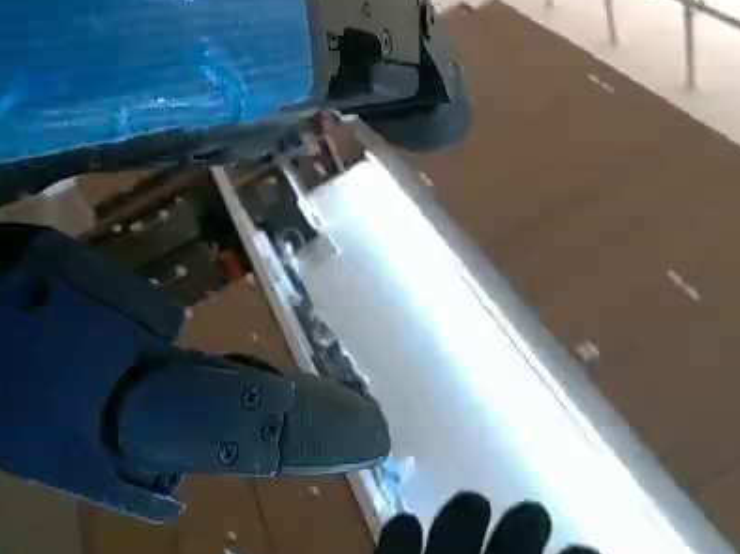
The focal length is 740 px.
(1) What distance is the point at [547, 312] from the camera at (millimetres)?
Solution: approx. 2073 millimetres
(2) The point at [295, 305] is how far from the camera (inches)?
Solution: approx. 110.6 inches
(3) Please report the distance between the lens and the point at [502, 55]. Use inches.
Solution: approx. 117.1 inches
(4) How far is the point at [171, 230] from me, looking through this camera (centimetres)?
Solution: approx. 317.9 centimetres
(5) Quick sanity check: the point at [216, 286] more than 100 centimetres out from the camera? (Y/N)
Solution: Y
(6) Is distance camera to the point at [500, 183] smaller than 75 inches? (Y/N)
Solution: N
